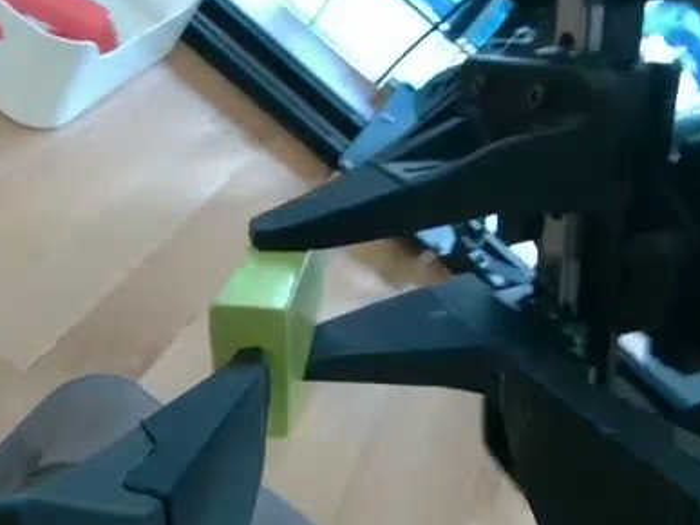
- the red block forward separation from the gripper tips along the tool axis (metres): 0.32
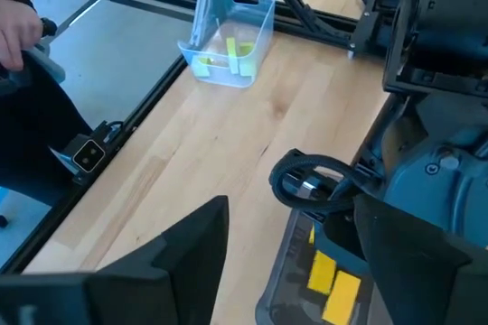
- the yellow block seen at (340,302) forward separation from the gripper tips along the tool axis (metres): 0.18
